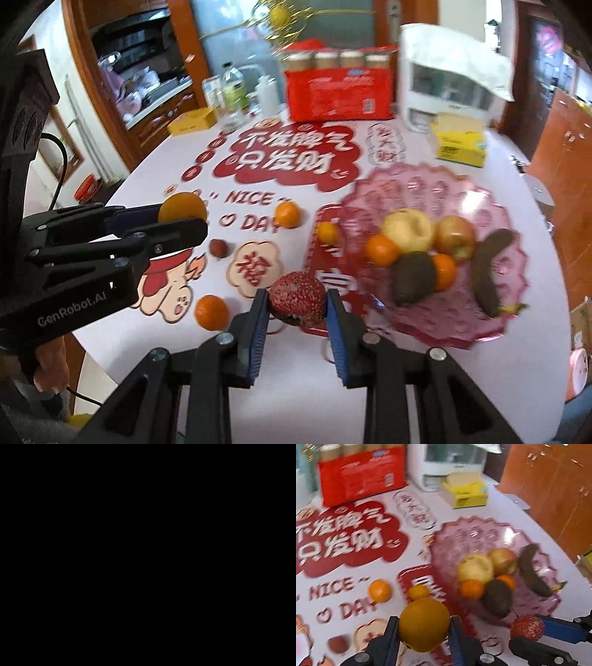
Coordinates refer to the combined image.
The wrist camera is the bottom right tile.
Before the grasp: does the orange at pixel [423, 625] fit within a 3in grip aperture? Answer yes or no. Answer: yes
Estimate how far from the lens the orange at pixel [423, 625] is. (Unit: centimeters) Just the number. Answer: 10.3
